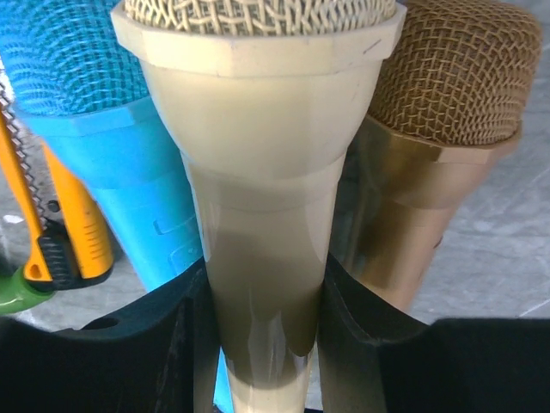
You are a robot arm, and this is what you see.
Q: To shift a digital zoom from framing the cream microphone at (x=260, y=66) to framing the gold microphone at (x=440, y=126), which horizontal direction must the view pan in the image, left or right?
A: right
Q: Does the gold microphone at (x=440, y=126) fail to be nearer the camera than the cream microphone at (x=260, y=66)?
A: yes
Q: First claim: the gold microphone at (x=440, y=126) is nearer the camera than the cream microphone at (x=260, y=66). Second claim: the cream microphone at (x=260, y=66) is nearer the camera than the gold microphone at (x=440, y=126). Which is true, the first claim or the second claim?
A: the second claim
Q: To close the gap between the cream microphone at (x=260, y=66) and the gold microphone at (x=440, y=126) by moving only the gold microphone at (x=440, y=126), which way should the arm slide it in the image, right or left?
A: left
